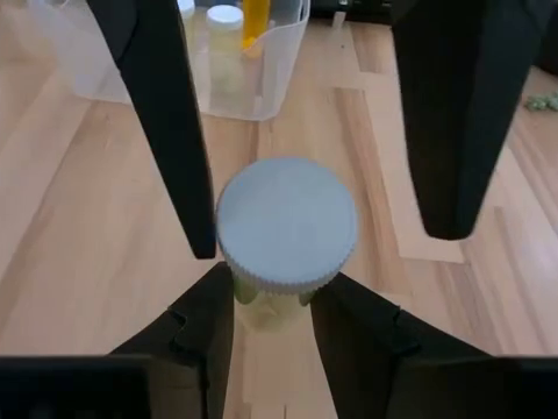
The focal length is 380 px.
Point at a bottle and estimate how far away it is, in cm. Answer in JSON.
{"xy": [287, 239], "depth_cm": 6.8}
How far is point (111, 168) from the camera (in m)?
0.26
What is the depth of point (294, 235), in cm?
6.8
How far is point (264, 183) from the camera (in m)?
0.07
